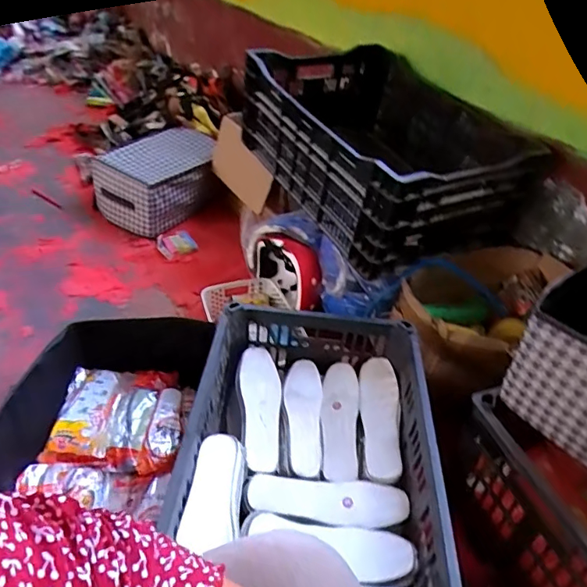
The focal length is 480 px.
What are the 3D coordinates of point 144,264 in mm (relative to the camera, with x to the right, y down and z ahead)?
(-458, -90, 1481)

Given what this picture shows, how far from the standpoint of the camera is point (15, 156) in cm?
211.0

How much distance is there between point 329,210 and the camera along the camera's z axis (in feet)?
3.329

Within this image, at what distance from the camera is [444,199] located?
2.929 ft

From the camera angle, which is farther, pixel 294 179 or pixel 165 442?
pixel 294 179

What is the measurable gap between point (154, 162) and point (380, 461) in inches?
48.74

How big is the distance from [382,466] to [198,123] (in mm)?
1260

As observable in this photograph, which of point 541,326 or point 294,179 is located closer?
point 541,326

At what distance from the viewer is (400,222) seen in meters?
0.863

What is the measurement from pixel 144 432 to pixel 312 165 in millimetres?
641

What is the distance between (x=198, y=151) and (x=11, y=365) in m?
0.938

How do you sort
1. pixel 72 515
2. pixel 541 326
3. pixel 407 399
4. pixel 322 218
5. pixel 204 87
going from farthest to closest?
pixel 204 87 > pixel 322 218 > pixel 407 399 > pixel 541 326 > pixel 72 515

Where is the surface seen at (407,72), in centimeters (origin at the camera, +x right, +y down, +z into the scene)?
(28.5, -55.6, 121.5)

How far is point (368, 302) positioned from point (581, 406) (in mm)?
506

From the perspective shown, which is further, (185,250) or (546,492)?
(185,250)

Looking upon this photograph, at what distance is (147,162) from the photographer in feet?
5.200

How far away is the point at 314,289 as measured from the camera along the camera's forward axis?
1.145m

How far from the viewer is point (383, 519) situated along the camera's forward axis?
0.701m

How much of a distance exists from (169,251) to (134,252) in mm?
120

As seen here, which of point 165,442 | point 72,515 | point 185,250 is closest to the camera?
point 72,515

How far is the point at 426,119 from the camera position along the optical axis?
1266mm

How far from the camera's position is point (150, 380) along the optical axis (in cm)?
103.0

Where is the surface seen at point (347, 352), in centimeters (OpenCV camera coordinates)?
(10.2, 11.1, 91.3)
